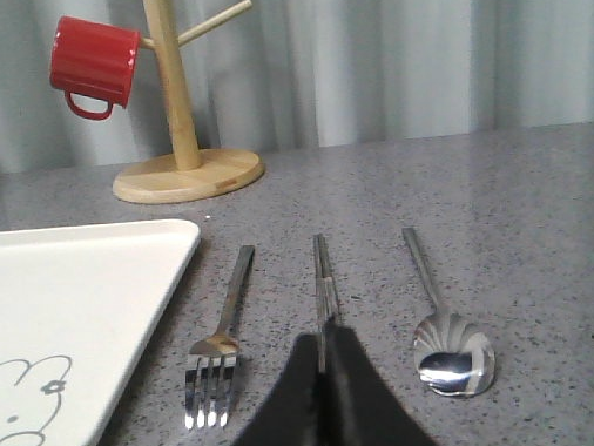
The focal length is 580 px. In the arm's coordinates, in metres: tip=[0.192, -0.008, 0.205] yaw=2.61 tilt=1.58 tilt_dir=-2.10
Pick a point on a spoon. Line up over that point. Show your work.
Spoon: at (453, 355)
Where the gripper would land: below the image
Gap right in the image ≈ 0.050 m
Gap up in the image ≈ 0.130 m
Image right, in the arm's axes = (cos(yaw), sin(yaw)) = (cos(2.61), sin(2.61)) = (-0.862, 0.507)
Image up, in the arm's axes = (-sin(yaw), cos(yaw)) = (-0.507, -0.862)
Move = gap right × image right + gap up × image up = 0.050 × (-0.862, 0.507) + 0.130 × (-0.507, -0.862) = (-0.109, -0.087) m
New position = tip + move = (0.192, -0.008) + (-0.109, -0.087) = (0.083, -0.095) m
Length of the move = √((-0.109)² + (-0.087)²) = 0.139 m
Lined up to begin with (within 0.02 m)? 0.139 ≥ 0.02, so no
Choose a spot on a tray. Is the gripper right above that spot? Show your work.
Tray: at (52, 310)
Where the gripper would land: below the image
Gap right in the image ≈ -0.177 m
Gap up in the image ≈ 0.217 m
Image right, in the arm's axes = (cos(yaw), sin(yaw)) = (cos(2.61), sin(2.61)) = (-0.862, 0.507)
Image up, in the arm's axes = (-sin(yaw), cos(yaw)) = (-0.507, -0.862)
Move = gap right × image right + gap up × image up = -0.177 × (-0.862, 0.507) + 0.217 × (-0.507, -0.862) = (0.043, -0.277) m
New position = tip + move = (0.192, -0.008) + (0.043, -0.277) = (0.235, -0.285) m
Length of the move = √(0.043² + (-0.277)²) = 0.280 m
Lined up (within 0.02 m)? 0.280 ≥ 0.02, so no
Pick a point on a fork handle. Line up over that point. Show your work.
Fork handle: at (247, 251)
Where the gripper would land: below the image
Gap right in the image ≈ -0.064 m
Gap up in the image ≈ 0.279 m
Image right, in the arm's axes = (cos(yaw), sin(yaw)) = (cos(2.61), sin(2.61)) = (-0.862, 0.507)
Image up, in the arm's axes = (-sin(yaw), cos(yaw)) = (-0.507, -0.862)
Move = gap right × image right + gap up × image up = -0.064 × (-0.862, 0.507) + 0.279 × (-0.507, -0.862) = (-0.086, -0.273) m
New position = tip + move = (0.192, -0.008) + (-0.086, -0.273) = (0.106, -0.281) m
Length of the move = √((-0.086)² + (-0.273)²) = 0.286 m
Lined up to begin with (within 0.02 m)? 0.286 ≥ 0.02, so no
